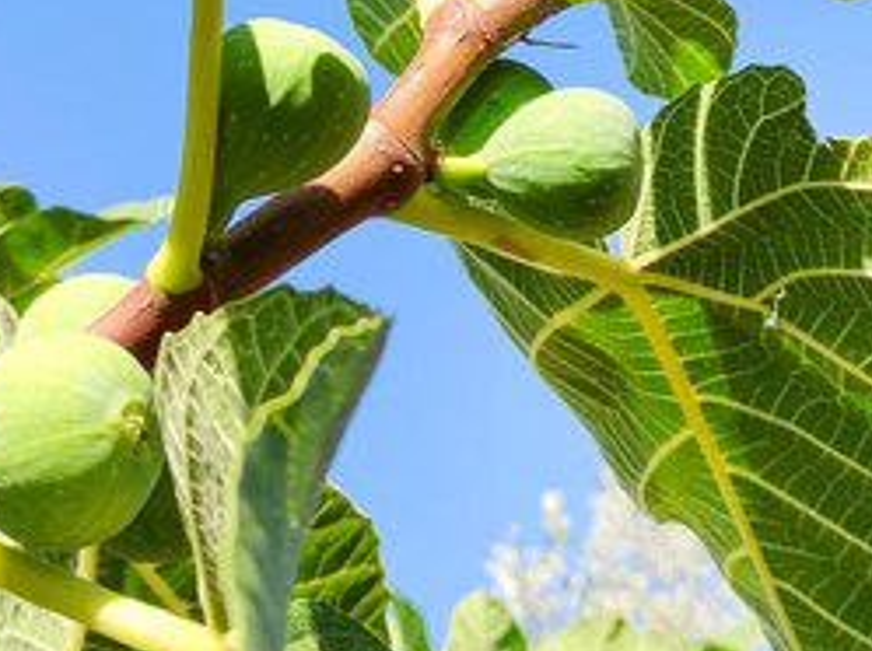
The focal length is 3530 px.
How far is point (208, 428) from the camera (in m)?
0.525
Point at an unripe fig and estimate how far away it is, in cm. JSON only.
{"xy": [61, 442], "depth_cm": 52.2}
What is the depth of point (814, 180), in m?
0.689
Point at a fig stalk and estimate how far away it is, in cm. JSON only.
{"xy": [197, 117], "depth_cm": 57.8}
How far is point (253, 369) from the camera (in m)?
0.521
